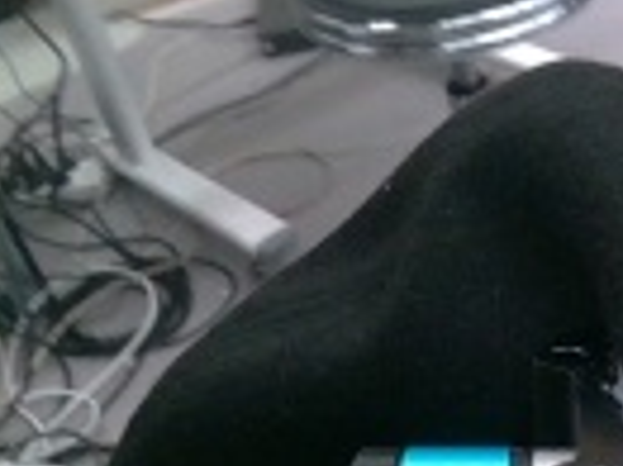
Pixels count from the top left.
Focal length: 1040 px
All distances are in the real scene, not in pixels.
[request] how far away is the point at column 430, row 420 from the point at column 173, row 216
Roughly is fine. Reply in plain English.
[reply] The actual distance between the point at column 173, row 216 and the point at column 430, row 420 is close to 1.6 metres.
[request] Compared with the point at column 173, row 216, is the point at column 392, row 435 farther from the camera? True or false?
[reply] false
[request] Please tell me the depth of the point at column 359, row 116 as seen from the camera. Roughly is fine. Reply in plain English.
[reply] The point at column 359, row 116 has a depth from the camera of 1.9 metres.
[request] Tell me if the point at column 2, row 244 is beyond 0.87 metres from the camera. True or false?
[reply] true
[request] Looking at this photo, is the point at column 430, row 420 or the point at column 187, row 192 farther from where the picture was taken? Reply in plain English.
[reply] Between the point at column 430, row 420 and the point at column 187, row 192, the greater distance from the camera belongs to the point at column 187, row 192.
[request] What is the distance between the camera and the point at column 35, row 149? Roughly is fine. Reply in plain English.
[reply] The camera depth at the point at column 35, row 149 is 1.9 metres.
